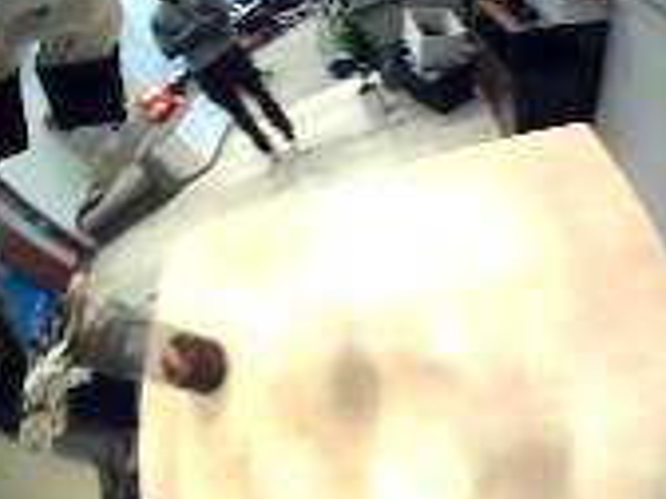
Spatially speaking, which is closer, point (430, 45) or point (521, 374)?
point (521, 374)

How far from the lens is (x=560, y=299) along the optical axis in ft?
1.157

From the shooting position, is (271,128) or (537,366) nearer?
(537,366)

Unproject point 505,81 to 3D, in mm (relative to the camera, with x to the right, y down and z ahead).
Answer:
(726, -785, 1080)

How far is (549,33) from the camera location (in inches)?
30.11

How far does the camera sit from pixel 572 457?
0.246 m

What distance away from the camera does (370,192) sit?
2.134 feet

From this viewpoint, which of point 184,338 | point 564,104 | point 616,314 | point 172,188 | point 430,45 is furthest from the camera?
point 172,188

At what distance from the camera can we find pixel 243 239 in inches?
30.88

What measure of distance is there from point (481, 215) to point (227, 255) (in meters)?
0.620

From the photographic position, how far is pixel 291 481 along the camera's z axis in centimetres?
42.5

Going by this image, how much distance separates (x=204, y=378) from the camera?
55.8 centimetres

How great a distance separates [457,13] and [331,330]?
210.1cm

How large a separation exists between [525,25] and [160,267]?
2847 mm

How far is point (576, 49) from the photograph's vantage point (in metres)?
0.774

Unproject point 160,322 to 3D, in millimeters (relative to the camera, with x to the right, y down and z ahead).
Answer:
(-325, 128, 524)

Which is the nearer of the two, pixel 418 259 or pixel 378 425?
pixel 378 425

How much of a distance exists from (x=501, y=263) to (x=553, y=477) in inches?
13.19

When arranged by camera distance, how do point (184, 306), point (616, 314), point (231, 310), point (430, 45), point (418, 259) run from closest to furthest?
point (616, 314) < point (418, 259) < point (231, 310) < point (184, 306) < point (430, 45)

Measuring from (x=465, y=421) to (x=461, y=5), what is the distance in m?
2.091

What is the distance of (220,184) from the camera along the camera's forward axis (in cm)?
258.9

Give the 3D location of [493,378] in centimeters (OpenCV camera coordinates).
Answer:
(21.9, 18.5, 35.4)

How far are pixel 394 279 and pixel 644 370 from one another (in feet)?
1.413
